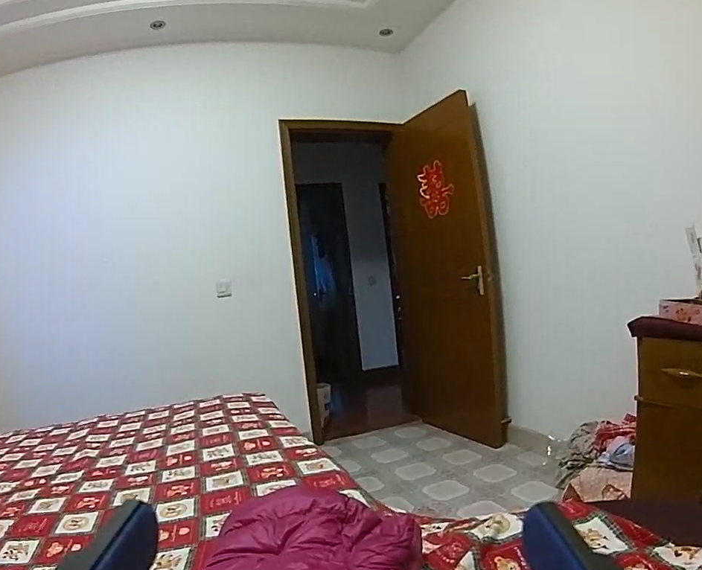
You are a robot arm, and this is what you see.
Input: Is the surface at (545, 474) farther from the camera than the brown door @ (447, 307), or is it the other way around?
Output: brown door @ (447, 307)
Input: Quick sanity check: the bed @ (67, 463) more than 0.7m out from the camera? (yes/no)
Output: yes
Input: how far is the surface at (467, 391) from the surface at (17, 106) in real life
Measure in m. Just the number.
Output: 3.29
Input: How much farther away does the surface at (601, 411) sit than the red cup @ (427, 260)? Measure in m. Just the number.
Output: no red cup in view
